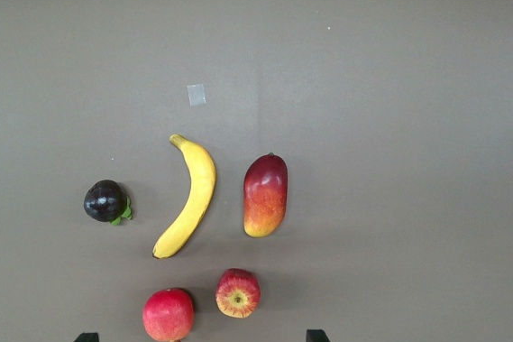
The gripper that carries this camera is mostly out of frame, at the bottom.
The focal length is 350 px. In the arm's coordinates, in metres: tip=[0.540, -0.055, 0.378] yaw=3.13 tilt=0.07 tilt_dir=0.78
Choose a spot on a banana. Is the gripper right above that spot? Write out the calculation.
Banana: at (189, 199)
Where the gripper would land: (233, 212)
Offset right in the image ~ -0.063 m
Offset up in the image ~ 0.025 m
Image right, in the arm's axes = (cos(yaw), sin(yaw)) = (cos(3.13), sin(3.13)) = (-1.000, 0.012)
Image up, in the arm's axes = (-sin(yaw), cos(yaw)) = (-0.012, -1.000)
Move = offset right * image right + offset up * image up = -0.063 * (-1.000, 0.012) + 0.025 * (-0.012, -1.000) = (0.063, -0.026) m
Goal = tip + move = (0.540, -0.055) + (0.063, -0.026) = (0.603, -0.081) m
Distance to move = sqrt(0.063**2 + (-0.026)**2) = 0.068 m
Lined up (within 0.02 m)? 0.068 >= 0.02, so no
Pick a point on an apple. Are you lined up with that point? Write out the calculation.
Apple: at (237, 294)
Where the gripper would land: (233, 212)
Offset right in the image ~ 0.005 m
Offset up in the image ~ -0.111 m
Image right, in the arm's axes = (cos(yaw), sin(yaw)) = (cos(3.13), sin(3.13)) = (-1.000, 0.012)
Image up, in the arm's axes = (-sin(yaw), cos(yaw)) = (-0.012, -1.000)
Move = offset right * image right + offset up * image up = 0.005 * (-1.000, 0.012) + (-0.111) * (-0.012, -1.000) = (-0.004, 0.111) m
Goal = tip + move = (0.540, -0.055) + (-0.004, 0.111) = (0.536, 0.056) m
Distance to move = sqrt((-0.004)**2 + 0.111**2) = 0.111 m
Lined up (within 0.02 m)? 0.111 >= 0.02, so no
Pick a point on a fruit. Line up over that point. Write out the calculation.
Fruit: at (169, 316)
Where the gripper would land: (233, 212)
Offset right in the image ~ -0.094 m
Offset up in the image ~ -0.140 m
Image right, in the arm's axes = (cos(yaw), sin(yaw)) = (cos(3.13), sin(3.13)) = (-1.000, 0.012)
Image up, in the arm's axes = (-sin(yaw), cos(yaw)) = (-0.012, -1.000)
Move = offset right * image right + offset up * image up = -0.094 * (-1.000, 0.012) + (-0.140) * (-0.012, -1.000) = (0.096, 0.139) m
Goal = tip + move = (0.540, -0.055) + (0.096, 0.139) = (0.636, 0.084) m
Distance to move = sqrt(0.096**2 + 0.139**2) = 0.169 m
Lined up before moving (within 0.02 m)? 0.169 >= 0.02, so no
